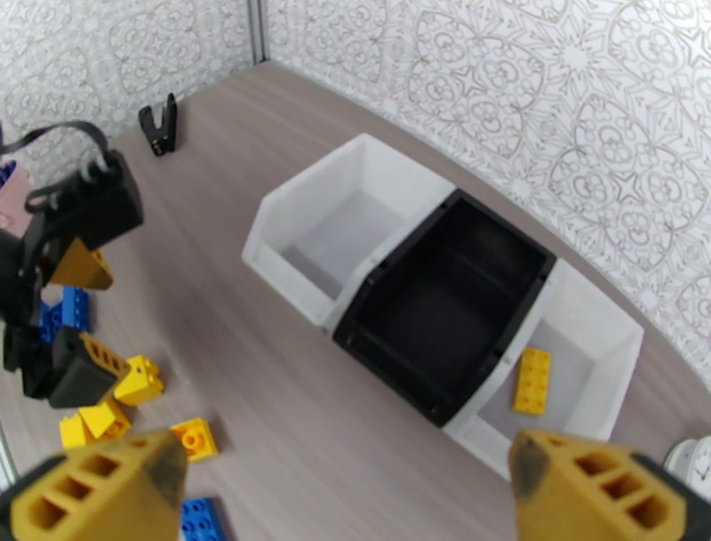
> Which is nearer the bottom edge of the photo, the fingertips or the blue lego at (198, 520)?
The blue lego at (198, 520) is nearer the bottom of the photo than the fingertips.
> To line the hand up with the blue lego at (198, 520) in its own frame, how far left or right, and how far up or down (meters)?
The sideways and vertical offset from the gripper's axis to the blue lego at (198, 520) is 0.125 m to the left and 0.194 m down.
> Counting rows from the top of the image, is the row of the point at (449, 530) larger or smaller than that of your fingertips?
The row number is larger for the point at (449, 530).
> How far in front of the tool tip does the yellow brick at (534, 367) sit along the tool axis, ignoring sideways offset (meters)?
0.179 m or so.
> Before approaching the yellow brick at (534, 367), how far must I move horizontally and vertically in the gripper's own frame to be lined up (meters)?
Go 0.171 m to the right and 0.137 m down.
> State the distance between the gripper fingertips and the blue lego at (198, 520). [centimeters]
roughly 23.6 cm
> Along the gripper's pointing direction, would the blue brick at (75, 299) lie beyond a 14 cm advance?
Yep.
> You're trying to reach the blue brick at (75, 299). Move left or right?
Left, that's it.
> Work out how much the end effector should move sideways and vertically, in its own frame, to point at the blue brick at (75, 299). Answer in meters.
Aligning the claw with the blue brick at (75, 299) in the gripper's own frame takes 0.306 m to the left and 0.086 m down.
